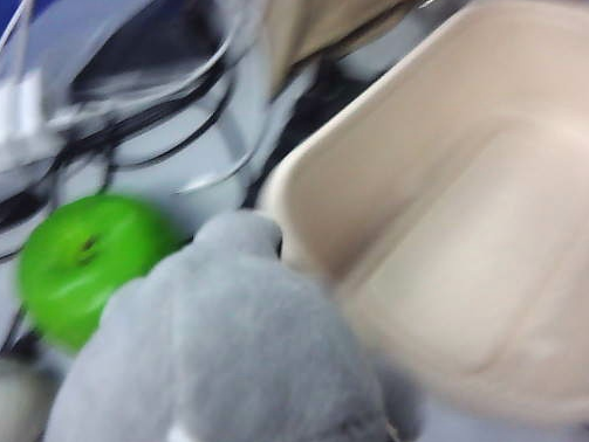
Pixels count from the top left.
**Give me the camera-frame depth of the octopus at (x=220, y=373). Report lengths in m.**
That's 0.074m.

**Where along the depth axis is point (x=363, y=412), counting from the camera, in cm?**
The depth is 7.9cm.

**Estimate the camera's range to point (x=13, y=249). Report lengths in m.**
About 0.332m.

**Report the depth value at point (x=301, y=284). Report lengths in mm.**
It's about 89mm away.

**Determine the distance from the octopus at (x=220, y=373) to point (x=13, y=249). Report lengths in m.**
About 0.306m.

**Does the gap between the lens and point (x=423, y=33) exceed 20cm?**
Yes

